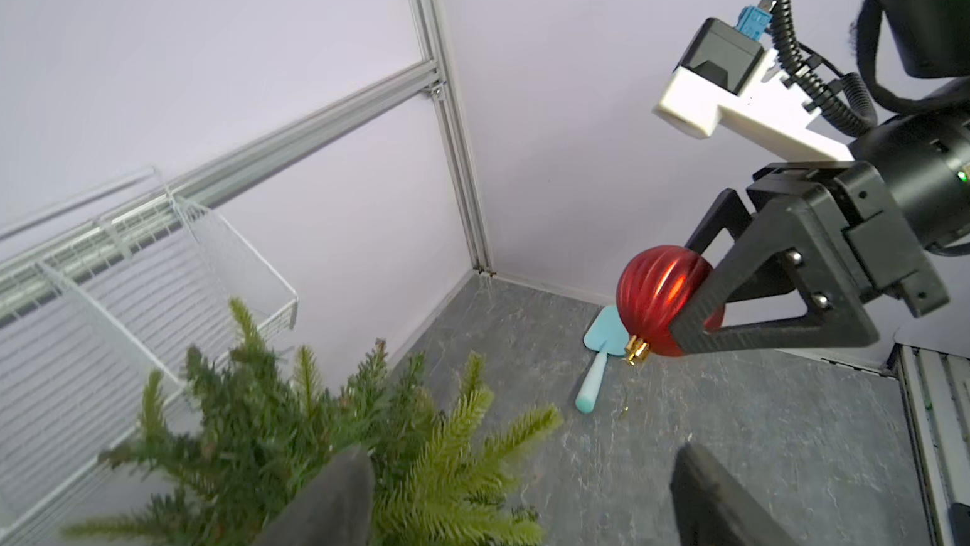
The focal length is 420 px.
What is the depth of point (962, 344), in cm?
58.0
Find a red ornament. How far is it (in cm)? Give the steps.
Location: (668, 272)
Edge pixels: (636, 362), (674, 245)
Size in the image = √((674 − 636)² + (362 − 245)²) = 123 px
Physical size ≈ 5.6 cm
Depth = focal length × physical size ÷ size in the image = 420 × 5.6 ÷ 123 = 19.1 cm
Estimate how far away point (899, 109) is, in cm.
18.2
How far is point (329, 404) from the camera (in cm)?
24.0
